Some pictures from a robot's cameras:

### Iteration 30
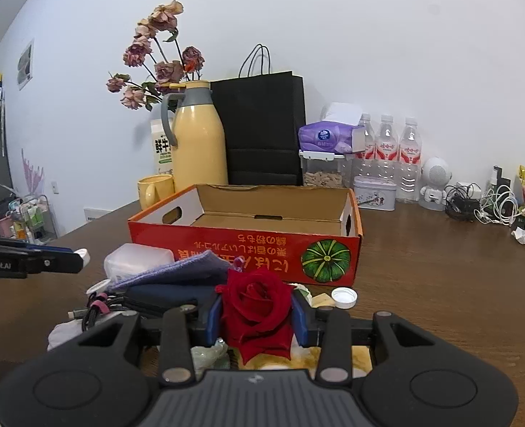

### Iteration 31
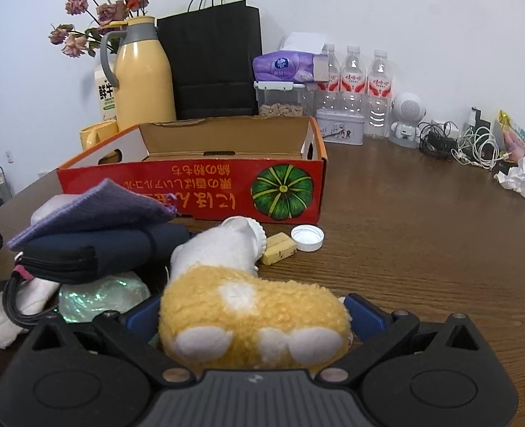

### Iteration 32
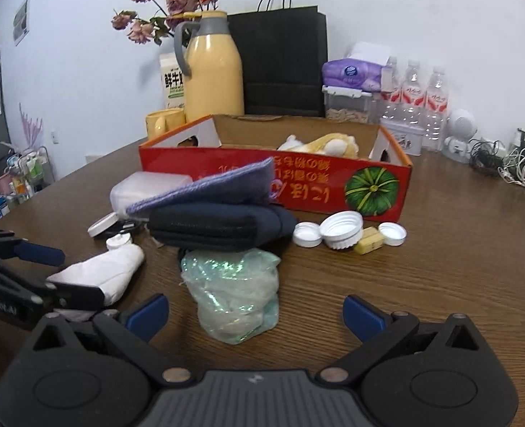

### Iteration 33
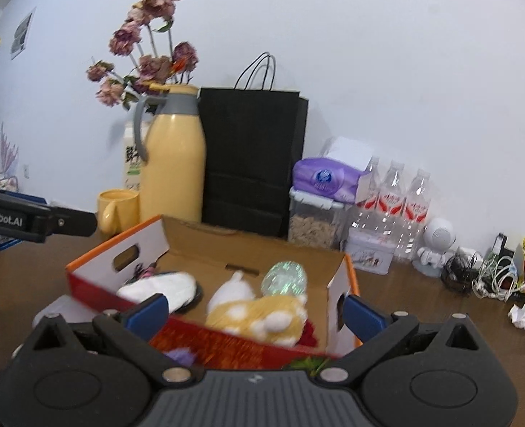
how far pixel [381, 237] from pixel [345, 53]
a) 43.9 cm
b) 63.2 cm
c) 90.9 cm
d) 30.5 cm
a
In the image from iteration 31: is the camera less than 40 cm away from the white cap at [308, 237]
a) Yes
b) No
a
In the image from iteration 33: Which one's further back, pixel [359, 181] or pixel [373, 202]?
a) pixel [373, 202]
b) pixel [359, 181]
a
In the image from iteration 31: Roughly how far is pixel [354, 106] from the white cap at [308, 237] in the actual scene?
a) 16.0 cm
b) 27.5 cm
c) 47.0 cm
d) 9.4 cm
c
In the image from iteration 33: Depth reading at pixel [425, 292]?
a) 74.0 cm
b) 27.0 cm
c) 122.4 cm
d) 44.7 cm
d
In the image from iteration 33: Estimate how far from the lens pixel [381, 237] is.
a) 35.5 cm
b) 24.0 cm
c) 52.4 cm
c
